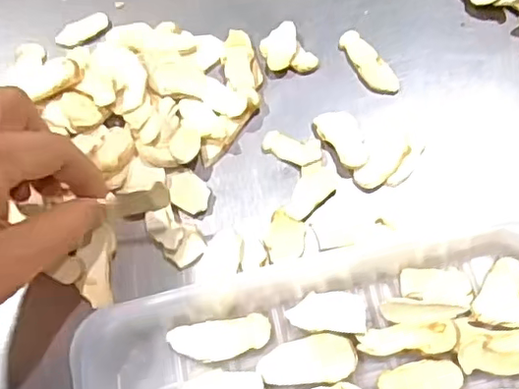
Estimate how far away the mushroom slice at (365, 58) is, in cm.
34.7
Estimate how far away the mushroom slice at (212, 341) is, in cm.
28.0
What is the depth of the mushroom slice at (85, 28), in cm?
35.1
